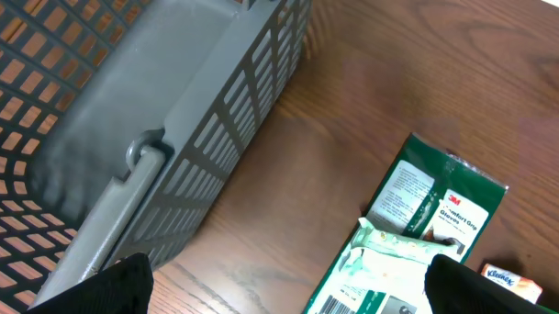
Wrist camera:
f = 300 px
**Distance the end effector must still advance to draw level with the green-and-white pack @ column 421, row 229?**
Approx. 23.1 centimetres.

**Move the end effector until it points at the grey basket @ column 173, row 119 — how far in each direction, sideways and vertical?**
5.2 centimetres left and 3.0 centimetres up, then it's aligned.

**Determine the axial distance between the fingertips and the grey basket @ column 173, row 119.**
That'd be 6.4 centimetres.

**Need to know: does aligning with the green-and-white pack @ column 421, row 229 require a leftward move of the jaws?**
No.

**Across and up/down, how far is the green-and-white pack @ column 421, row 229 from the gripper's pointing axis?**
In the tool frame, pointing the fingers straight at the green-and-white pack @ column 421, row 229 calls for a shift of 17.1 centimetres right and 16.4 centimetres down.

